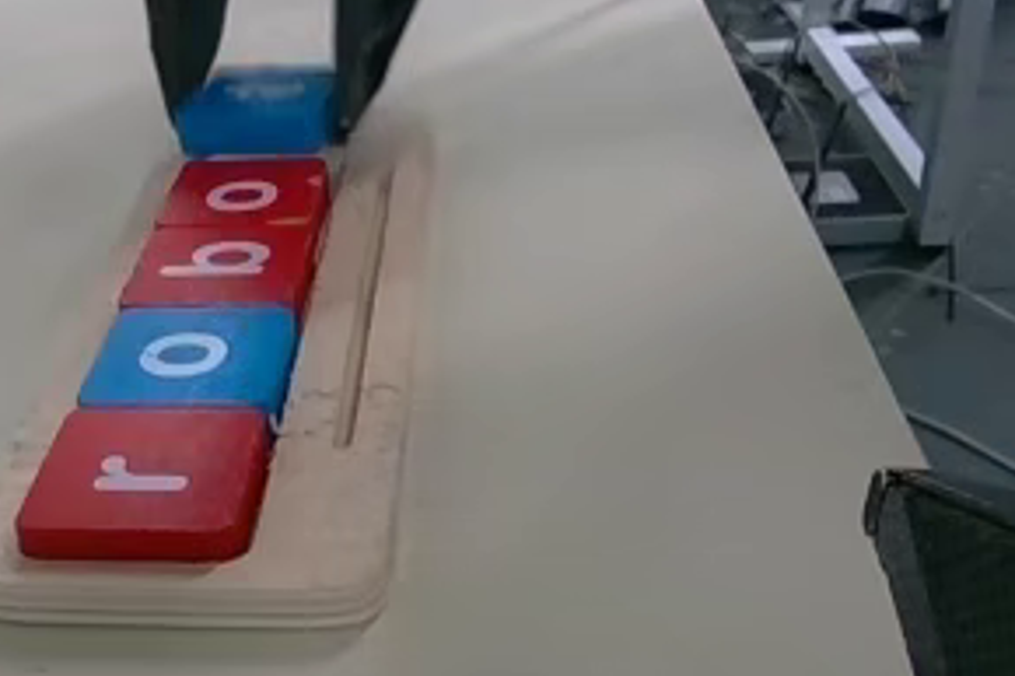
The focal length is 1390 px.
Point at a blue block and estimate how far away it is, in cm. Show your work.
Location: (169, 359)
Endpoints: (101, 351), (290, 362)
Size in the image = √((290 − 101)² + (362 − 351)²) = 189 px
Physical size ≈ 3.1 cm
Depth = focal length × physical size / size in the image = 1390 × 3.1 / 189 = 22.8 cm
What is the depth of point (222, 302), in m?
0.23
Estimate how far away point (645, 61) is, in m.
0.35
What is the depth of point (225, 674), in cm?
19.0
